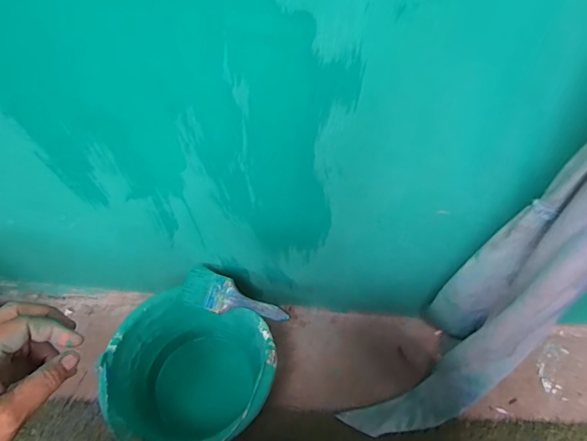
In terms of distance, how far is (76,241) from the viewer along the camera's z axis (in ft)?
2.262

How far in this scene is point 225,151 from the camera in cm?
46.7

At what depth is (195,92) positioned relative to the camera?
40.3cm

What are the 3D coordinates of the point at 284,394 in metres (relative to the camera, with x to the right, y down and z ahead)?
(-0.016, 0.303, 0.722)

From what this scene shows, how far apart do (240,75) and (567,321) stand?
75.6 cm

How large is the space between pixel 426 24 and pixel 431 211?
254 millimetres

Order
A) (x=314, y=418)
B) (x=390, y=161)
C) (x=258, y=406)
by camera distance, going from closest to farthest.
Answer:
(x=390, y=161)
(x=258, y=406)
(x=314, y=418)

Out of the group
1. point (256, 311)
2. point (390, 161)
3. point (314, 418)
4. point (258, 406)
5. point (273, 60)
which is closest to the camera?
point (273, 60)

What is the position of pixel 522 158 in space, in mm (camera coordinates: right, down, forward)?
(237, -64, 429)

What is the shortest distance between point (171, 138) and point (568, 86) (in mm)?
386

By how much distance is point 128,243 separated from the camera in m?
0.683

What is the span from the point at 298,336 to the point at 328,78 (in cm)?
53.1

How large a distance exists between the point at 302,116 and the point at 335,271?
13.29 inches

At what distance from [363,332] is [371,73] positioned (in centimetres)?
53.6

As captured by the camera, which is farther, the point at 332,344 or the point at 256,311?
the point at 332,344

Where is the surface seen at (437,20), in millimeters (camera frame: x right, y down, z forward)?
(114, -157, 327)

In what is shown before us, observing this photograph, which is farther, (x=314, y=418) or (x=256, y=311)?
(x=314, y=418)

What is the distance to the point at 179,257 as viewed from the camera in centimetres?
67.9

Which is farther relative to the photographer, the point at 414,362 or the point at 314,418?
the point at 414,362

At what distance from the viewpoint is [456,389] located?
631mm

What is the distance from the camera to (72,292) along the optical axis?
2.747ft

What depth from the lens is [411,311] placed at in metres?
0.785

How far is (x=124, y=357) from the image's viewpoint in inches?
25.42
